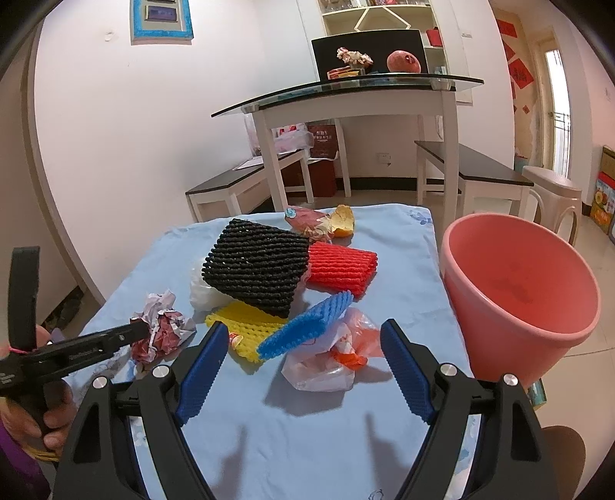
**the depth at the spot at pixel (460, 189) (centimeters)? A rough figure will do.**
Around 63 cm

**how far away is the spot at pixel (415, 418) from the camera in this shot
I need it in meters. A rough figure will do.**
Around 0.12 m

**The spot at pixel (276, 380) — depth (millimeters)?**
Around 171 mm

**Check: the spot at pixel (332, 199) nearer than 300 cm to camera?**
Yes

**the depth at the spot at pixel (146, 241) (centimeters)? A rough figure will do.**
Around 89 cm

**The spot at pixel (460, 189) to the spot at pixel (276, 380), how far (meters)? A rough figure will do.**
Around 0.78 m

